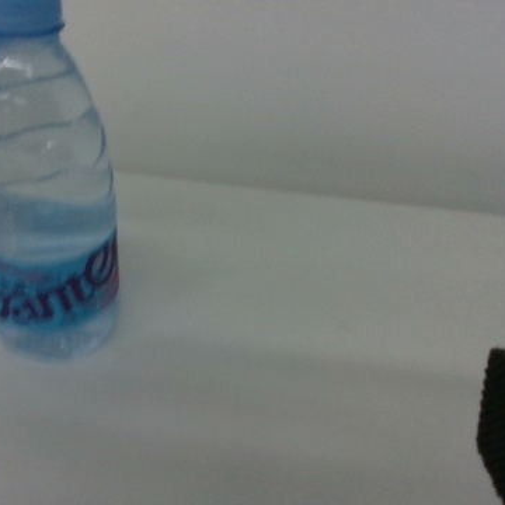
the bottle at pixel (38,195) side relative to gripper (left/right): Left.
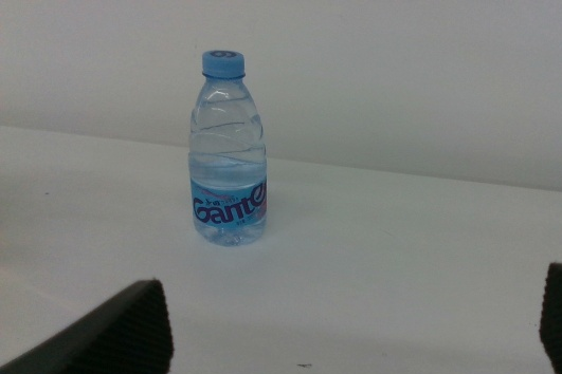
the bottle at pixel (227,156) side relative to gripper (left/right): Left.
